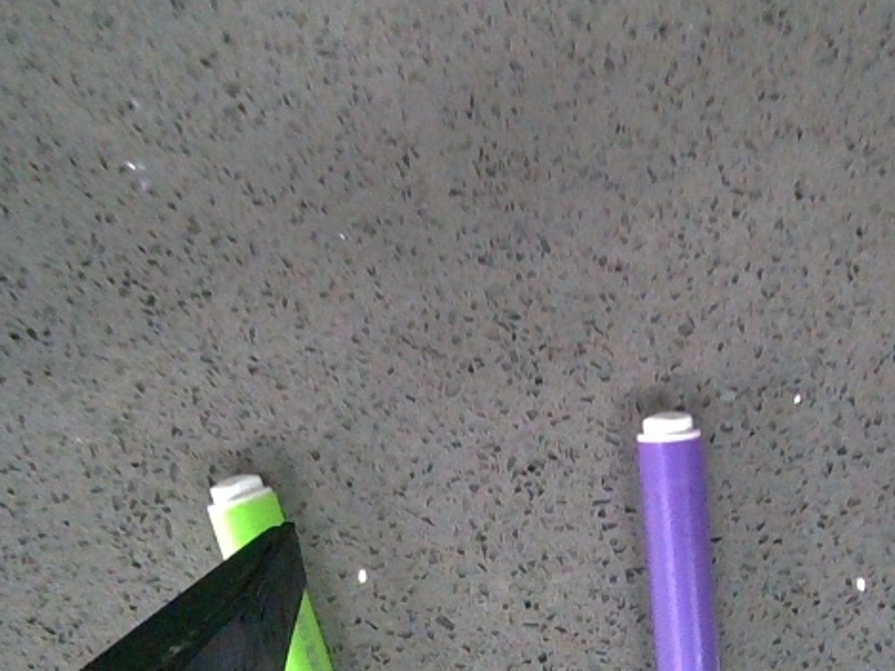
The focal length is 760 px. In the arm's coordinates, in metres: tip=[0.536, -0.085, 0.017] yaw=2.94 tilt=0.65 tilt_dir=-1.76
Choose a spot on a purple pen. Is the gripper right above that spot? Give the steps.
Purple pen: pixel (671, 443)
Going straight down, the gripper lands at: (565, 529)
Offset right in the picture ~ 0.023 m
Offset up in the picture ~ 0.020 m
Picture right, in the arm's axes = (cos(yaw), sin(yaw)) = (cos(2.94), sin(2.94)) = (-0.980, 0.200)
Picture up, in the arm's axes = (-sin(yaw), cos(yaw)) = (-0.200, -0.980)
Move = offset right * picture right + offset up * picture up = 0.023 * (-0.980, 0.200) + 0.020 * (-0.200, -0.980) = (-0.027, -0.015) m
Target = tip + move = (0.536, -0.085) + (-0.027, -0.015) = (0.509, -0.100) m
Distance to move = sqrt((-0.027)**2 + (-0.015)**2) = 0.031 m
Lined up (within 0.02 m)? 0.031 >= 0.02, so no
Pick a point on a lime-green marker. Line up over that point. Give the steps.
Lime-green marker: pixel (242, 509)
Going straight down, the gripper lands at: (565, 529)
Offset right in the picture ~ -0.074 m
Offset up in the picture ~ 0.003 m
Picture right, in the arm's axes = (cos(yaw), sin(yaw)) = (cos(2.94), sin(2.94)) = (-0.980, 0.200)
Picture up, in the arm's axes = (-sin(yaw), cos(yaw)) = (-0.200, -0.980)
Move = offset right * picture right + offset up * picture up = -0.074 * (-0.980, 0.200) + 0.003 * (-0.200, -0.980) = (0.072, -0.018) m
Target = tip + move = (0.536, -0.085) + (0.072, -0.018) = (0.608, -0.103) m
Distance to move = sqrt(0.072**2 + (-0.018)**2) = 0.074 m
Lined up before moving (within 0.02 m)? 0.074 >= 0.02, so no
